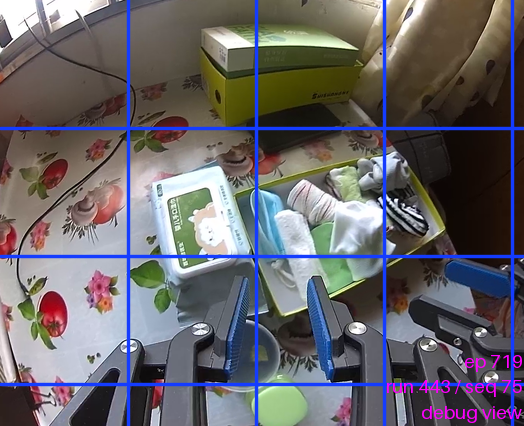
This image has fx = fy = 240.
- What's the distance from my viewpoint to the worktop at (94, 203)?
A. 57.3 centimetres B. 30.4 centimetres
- B
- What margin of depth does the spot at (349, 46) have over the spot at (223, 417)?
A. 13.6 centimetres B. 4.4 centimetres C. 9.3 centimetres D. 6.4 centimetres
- A
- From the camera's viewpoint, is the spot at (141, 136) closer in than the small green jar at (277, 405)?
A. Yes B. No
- B
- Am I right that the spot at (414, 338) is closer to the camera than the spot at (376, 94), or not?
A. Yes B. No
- A
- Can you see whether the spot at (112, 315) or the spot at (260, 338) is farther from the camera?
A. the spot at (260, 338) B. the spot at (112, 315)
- B
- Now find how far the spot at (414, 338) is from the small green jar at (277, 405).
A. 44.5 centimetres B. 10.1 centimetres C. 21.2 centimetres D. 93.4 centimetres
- C
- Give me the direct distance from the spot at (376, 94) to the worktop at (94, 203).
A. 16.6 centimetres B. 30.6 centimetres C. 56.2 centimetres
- C
